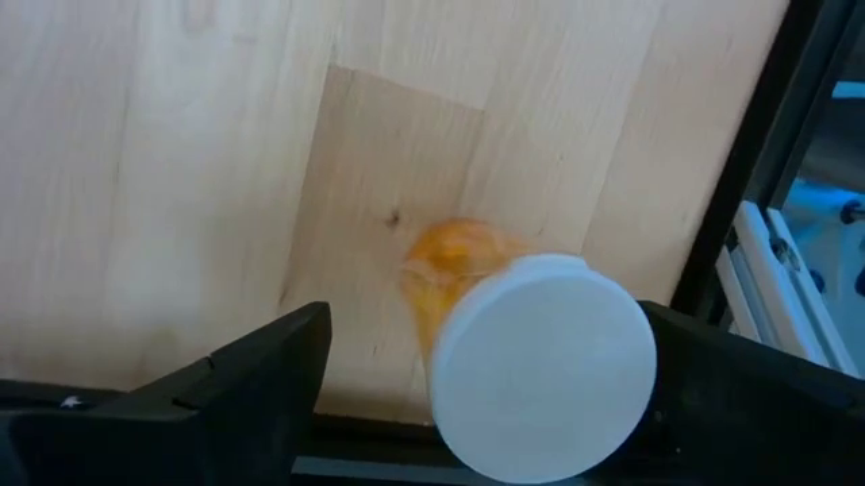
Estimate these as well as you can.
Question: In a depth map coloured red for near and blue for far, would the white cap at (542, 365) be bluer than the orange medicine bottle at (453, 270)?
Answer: No.

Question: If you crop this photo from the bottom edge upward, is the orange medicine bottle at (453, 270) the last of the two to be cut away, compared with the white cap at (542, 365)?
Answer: Yes.

